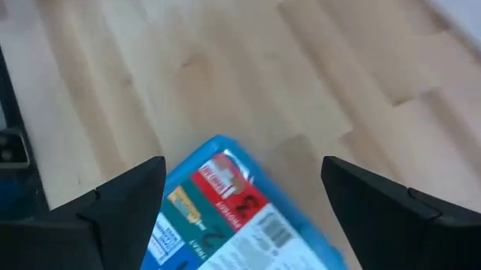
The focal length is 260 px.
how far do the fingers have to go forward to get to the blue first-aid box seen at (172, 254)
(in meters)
0.061 meters
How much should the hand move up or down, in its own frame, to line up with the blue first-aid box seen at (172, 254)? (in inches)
4.4 inches down
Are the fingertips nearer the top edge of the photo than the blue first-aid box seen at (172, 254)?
yes
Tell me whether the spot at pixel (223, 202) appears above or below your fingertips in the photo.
below
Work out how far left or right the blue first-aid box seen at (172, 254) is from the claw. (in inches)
2.1 inches to the left
